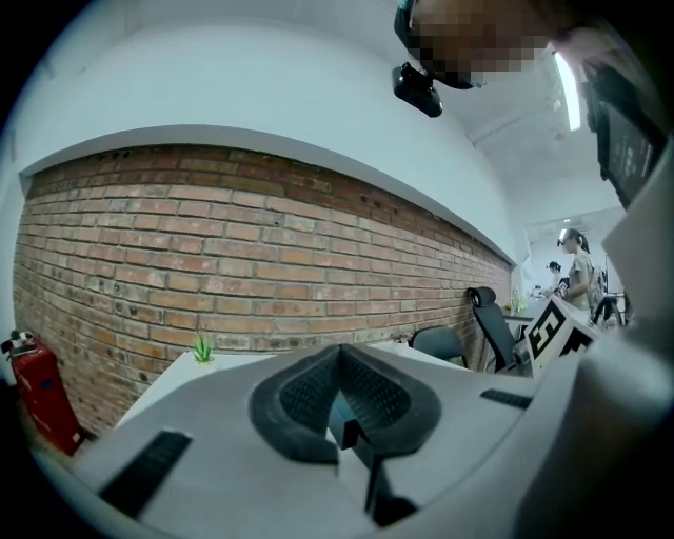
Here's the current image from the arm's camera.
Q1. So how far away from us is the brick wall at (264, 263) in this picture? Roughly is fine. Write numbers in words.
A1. Nineteen inches.

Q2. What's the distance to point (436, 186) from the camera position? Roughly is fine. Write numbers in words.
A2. Twenty-seven inches.

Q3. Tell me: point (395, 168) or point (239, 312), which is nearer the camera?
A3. Point (239, 312).

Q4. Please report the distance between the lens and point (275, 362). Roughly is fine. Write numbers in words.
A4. Three inches.

